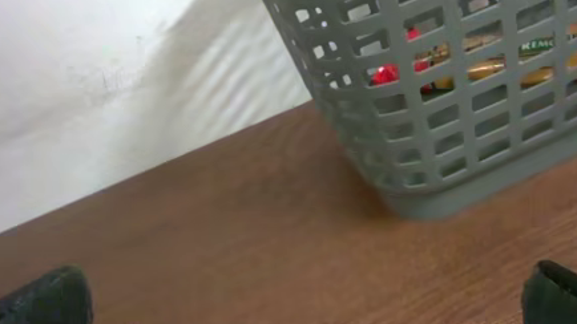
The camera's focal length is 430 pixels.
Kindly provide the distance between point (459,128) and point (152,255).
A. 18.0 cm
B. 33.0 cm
B
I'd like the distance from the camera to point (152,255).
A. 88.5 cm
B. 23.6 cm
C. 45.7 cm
C
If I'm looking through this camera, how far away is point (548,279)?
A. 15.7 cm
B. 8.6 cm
B
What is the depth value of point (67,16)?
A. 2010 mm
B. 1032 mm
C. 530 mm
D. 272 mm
C
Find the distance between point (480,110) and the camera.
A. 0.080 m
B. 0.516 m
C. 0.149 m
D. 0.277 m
D
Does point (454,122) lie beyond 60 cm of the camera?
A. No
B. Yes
A
